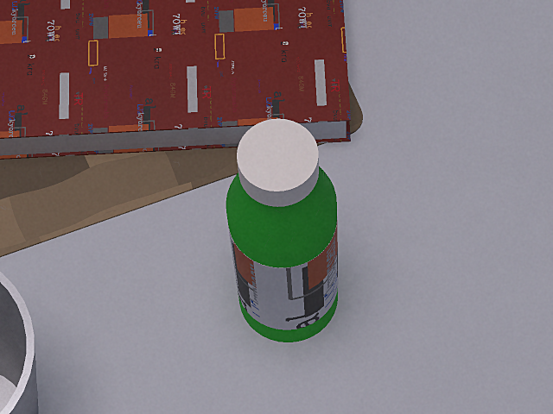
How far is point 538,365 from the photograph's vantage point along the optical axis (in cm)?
76.2

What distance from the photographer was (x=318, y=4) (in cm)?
81.7

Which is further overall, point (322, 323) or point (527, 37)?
point (527, 37)

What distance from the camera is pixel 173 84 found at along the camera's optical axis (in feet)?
2.631

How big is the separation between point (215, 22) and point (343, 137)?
0.257 feet

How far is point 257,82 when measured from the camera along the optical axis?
80.1 cm

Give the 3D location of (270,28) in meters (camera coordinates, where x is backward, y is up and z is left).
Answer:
(-0.813, 0.081, 0.003)

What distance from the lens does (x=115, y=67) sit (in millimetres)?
807

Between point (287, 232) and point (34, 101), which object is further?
point (34, 101)

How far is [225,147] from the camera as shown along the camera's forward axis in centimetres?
81.0

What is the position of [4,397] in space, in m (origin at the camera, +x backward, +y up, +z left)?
(-0.760, -0.081, 0.115)

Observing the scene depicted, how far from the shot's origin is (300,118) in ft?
2.599

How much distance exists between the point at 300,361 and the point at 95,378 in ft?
0.288

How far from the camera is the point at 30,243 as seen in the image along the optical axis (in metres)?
0.794

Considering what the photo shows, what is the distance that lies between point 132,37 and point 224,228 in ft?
0.321

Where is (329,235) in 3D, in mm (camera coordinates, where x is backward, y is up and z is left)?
(-695, -11, -21)

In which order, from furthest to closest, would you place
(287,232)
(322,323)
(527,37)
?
(527,37) → (322,323) → (287,232)

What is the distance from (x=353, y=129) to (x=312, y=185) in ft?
0.508

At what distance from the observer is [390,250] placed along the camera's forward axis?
787 mm

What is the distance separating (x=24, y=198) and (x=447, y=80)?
0.655ft

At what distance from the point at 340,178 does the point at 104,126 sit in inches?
4.23

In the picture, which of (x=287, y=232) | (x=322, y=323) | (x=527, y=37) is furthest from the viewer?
(x=527, y=37)

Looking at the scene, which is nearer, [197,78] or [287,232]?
[287,232]
